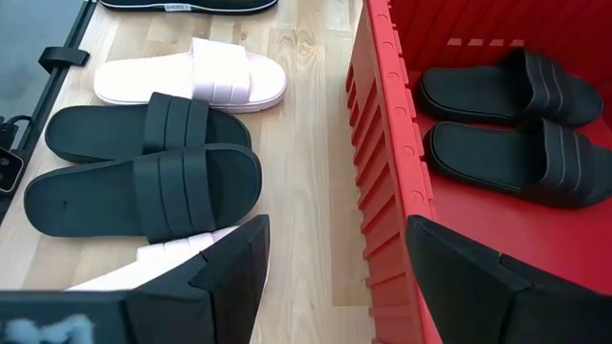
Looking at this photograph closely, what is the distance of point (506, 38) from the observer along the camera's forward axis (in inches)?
17.43

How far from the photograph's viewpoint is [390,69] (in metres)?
0.236

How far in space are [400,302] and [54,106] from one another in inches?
19.01

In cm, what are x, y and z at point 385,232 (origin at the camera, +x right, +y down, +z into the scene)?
(7.4, 5.6, 29.4)

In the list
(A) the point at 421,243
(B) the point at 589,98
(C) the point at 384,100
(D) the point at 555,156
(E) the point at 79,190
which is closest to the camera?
(A) the point at 421,243

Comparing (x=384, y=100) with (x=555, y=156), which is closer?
(x=384, y=100)

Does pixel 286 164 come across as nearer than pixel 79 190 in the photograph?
No

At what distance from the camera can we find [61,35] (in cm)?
45.3

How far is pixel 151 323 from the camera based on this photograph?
0.039m

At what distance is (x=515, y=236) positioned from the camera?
1.276 feet

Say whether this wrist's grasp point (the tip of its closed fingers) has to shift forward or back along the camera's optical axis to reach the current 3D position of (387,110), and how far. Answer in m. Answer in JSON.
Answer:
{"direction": "forward", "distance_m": 0.112}

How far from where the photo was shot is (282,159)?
41.7cm

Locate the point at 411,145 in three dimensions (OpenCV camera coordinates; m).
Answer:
(0.070, -0.019, 0.209)

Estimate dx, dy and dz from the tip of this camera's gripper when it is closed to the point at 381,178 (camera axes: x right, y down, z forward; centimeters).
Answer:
(6.2, -1.4, 19.8)

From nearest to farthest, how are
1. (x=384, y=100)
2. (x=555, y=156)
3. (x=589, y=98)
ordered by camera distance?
(x=384, y=100)
(x=555, y=156)
(x=589, y=98)

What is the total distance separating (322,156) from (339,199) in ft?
0.214

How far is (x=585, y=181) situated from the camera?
374 mm

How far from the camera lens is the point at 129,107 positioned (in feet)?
1.275

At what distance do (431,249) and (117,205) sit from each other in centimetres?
33.0

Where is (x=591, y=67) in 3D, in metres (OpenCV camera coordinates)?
(0.441, -0.166, 0.477)

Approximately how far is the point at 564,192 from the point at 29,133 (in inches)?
26.34

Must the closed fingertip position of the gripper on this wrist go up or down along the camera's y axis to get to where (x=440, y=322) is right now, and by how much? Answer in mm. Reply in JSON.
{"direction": "down", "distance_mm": 22}

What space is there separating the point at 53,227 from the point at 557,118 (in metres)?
0.632

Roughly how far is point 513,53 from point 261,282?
1.712ft

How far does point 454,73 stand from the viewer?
461mm

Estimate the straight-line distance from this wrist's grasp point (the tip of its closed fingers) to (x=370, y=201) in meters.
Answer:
0.255
